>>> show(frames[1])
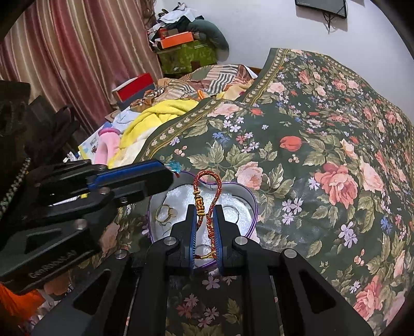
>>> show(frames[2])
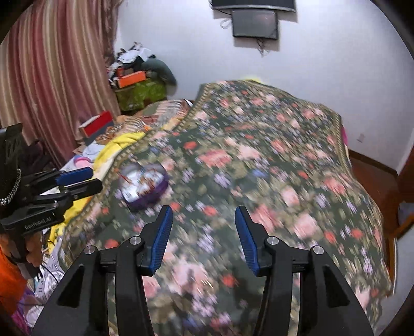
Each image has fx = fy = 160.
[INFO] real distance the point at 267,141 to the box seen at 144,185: 34.1 cm
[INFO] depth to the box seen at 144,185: 28.4 cm
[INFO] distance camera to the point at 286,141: 45.4 cm
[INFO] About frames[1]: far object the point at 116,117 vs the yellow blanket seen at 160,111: the point at 116,117
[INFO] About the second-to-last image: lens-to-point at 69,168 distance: 10.1 cm
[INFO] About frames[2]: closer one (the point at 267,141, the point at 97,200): the point at 97,200
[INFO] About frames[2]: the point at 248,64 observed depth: 119.7 cm
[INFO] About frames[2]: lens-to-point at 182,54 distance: 136.5 cm
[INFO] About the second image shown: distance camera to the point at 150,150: 39.6 cm
